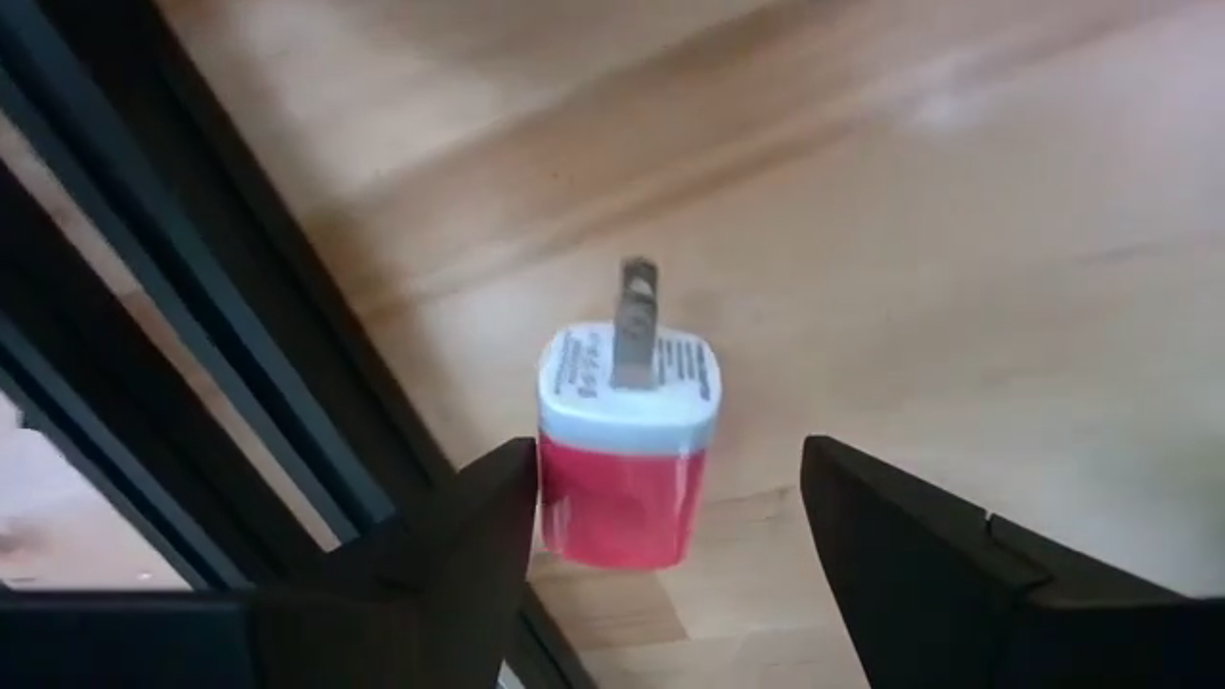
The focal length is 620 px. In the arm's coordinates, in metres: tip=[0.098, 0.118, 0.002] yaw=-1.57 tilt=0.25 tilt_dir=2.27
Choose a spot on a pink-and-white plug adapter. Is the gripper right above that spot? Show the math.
Pink-and-white plug adapter: at (626, 381)
Spot straight below the gripper: (675, 458)
Offset right in the picture ≈ -0.009 m
Offset up in the picture ≈ 0.015 m
Picture right, in the arm's axes = (cos(yaw), sin(yaw)) = (cos(-1.57), sin(-1.57)) = (0.001, -1.000)
Picture up, in the arm's axes = (-sin(yaw), cos(yaw)) = (1.000, 0.001)
Move = offset right · picture right + offset up · picture up = -0.009 · (0.001, -1.000) + 0.015 · (1.000, 0.001) = (0.015, 0.009) m
Goal = tip + move = (0.098, 0.118) + (0.015, 0.009) = (0.113, 0.127) m
Distance to move = √(0.015² + 0.009²) = 0.017 m
Lined up (within 0.02 m)? 0.017 < 0.02, so yes
